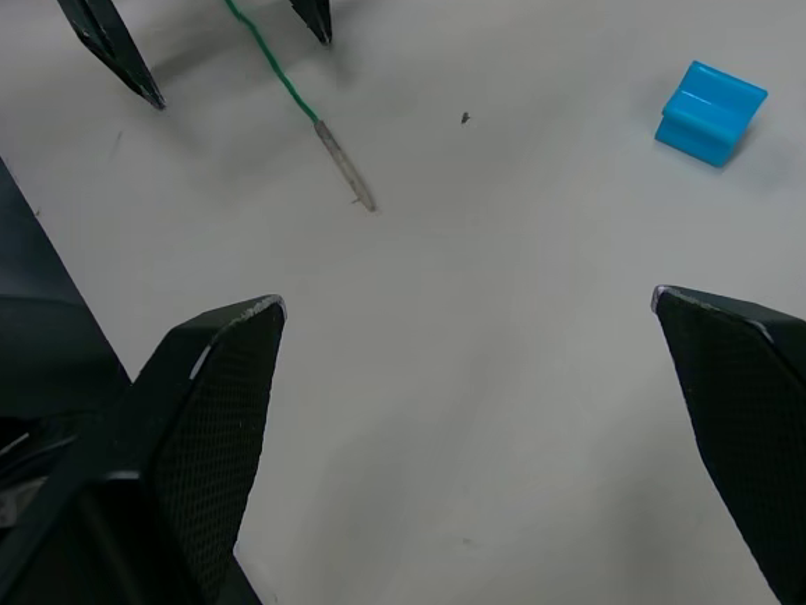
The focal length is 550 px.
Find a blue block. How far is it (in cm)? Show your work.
Pixel: (711, 109)
Edges: (672, 97), (745, 130)
Size in pixels = √((745 - 672)² + (130 - 97)²) = 80 px
Physical size ≈ 3.1 cm
Depth = focal length · physical size / size in pixels = 550 · 3.1 / 80 = 21.3 cm
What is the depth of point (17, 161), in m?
0.254
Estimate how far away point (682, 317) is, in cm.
9.4
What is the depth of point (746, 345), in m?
0.074
